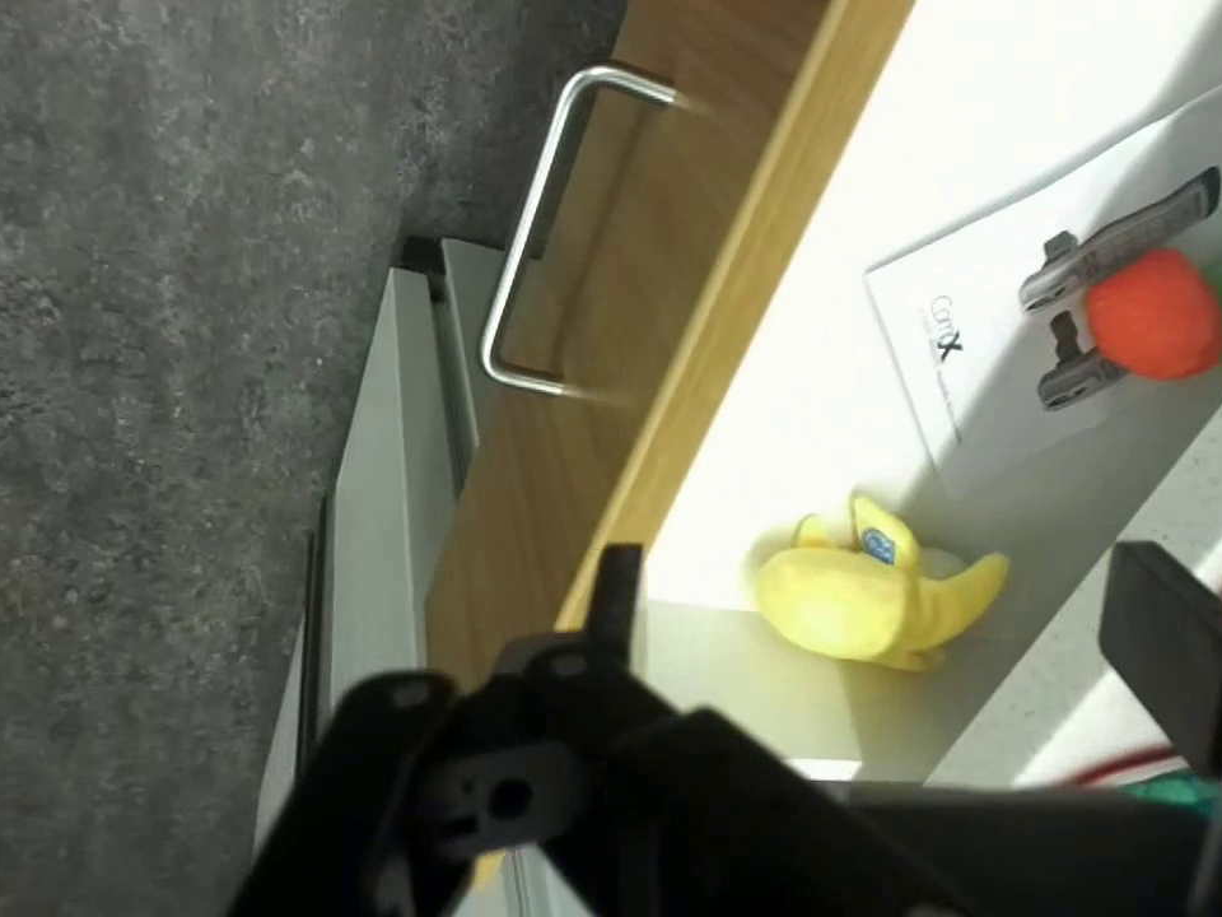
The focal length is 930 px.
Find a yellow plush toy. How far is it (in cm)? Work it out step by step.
Location: (835, 605)
Edge pixels: (778, 549), (966, 629)
Size in the image = √((966 − 778)² + (629 − 549)²) = 204 px
Real size ≈ 10.0 cm
Depth = focal length × real size ÷ size in the image = 930 × 10.0 ÷ 204 = 45.6 cm
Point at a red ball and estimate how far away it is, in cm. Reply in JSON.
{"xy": [1153, 315], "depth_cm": 40.8}
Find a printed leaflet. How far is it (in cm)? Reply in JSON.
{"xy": [982, 368], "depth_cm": 43.4}
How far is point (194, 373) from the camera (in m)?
1.11
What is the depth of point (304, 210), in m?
1.03
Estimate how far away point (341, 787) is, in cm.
9.5
